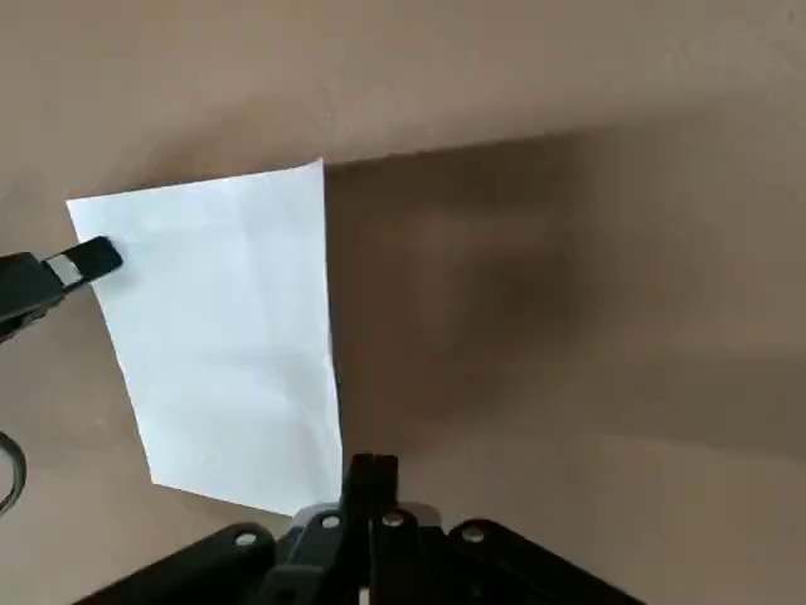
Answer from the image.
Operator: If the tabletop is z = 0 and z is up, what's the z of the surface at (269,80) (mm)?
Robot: 0
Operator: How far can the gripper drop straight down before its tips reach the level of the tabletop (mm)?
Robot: 70
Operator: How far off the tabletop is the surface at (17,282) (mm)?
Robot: 64
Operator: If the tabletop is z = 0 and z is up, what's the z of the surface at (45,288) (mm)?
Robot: 53
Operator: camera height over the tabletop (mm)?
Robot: 176
